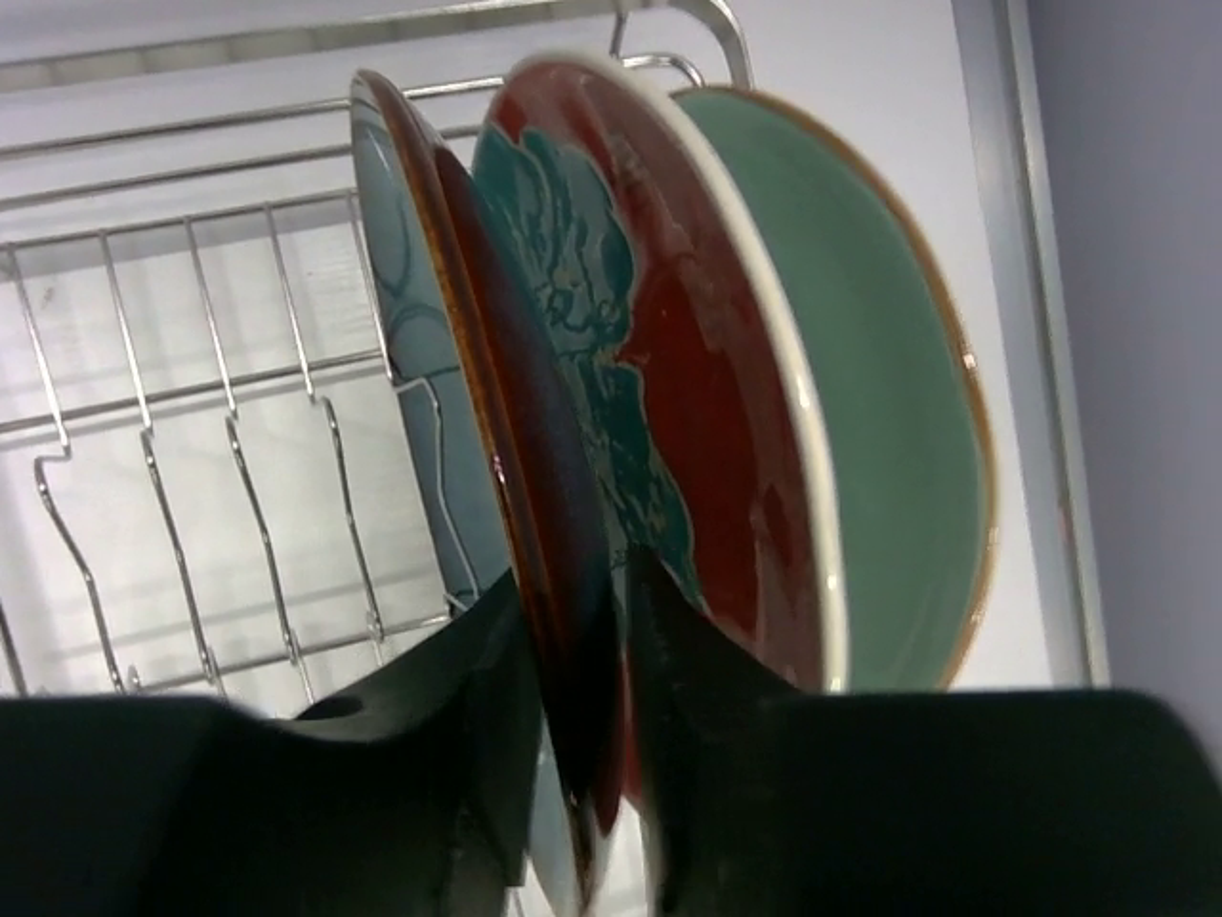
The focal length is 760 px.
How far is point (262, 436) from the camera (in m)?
0.313
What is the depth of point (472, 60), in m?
0.315
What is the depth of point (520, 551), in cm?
11.4
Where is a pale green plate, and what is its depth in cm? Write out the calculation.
Location: (869, 381)
Opposite edges: (786, 103), (955, 671)
Size in the image = sqrt((955 - 786)^2 + (671 - 103)^2) = 593 px
Physical size: about 13.3 cm
Distance = focal length * physical size / size in the image = 760 * 13.3 / 593 = 17.0 cm
